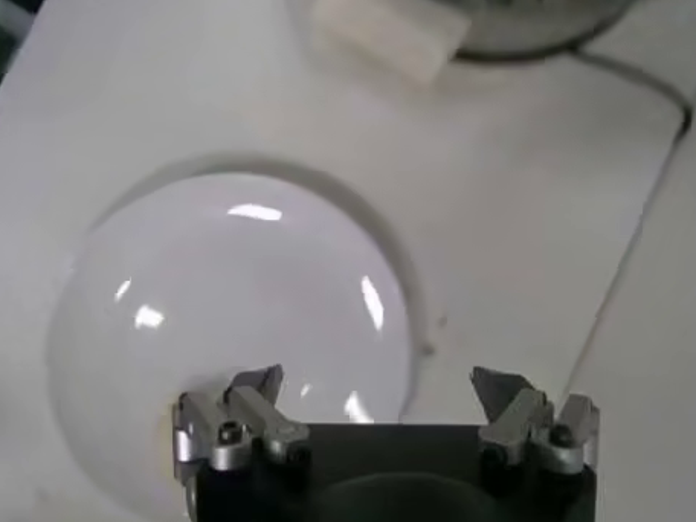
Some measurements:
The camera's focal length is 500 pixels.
### Tell me the distance between the camera and the point at column 275, row 103. Give it in metres. Round it. Just the number.
0.45

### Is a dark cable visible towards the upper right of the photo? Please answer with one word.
Yes

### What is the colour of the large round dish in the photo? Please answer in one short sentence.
The large round dish is white.

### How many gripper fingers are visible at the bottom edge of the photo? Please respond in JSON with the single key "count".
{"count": 2}

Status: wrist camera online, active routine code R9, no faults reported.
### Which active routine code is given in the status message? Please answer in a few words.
Routine code R9

